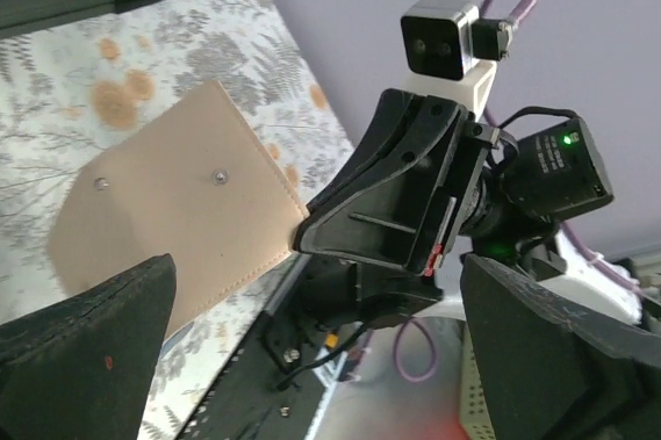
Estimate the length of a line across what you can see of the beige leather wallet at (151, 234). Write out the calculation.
Actual size ≈ 12.6 cm
Edge pixels: (69, 292), (267, 154)
Size in the image = √((267 - 69)² + (292 - 154)²) = 241 px
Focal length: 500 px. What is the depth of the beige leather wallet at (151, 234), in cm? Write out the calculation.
Depth = focal length × actual size / size in the image = 500 × 12.6 / 241 = 26.1 cm
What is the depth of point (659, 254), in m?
0.725
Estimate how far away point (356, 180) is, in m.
0.269
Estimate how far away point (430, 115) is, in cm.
28.2
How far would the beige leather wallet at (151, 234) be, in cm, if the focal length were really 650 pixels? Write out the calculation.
Depth = focal length × actual size / size in the image = 650 × 12.6 / 241 = 34.0 cm
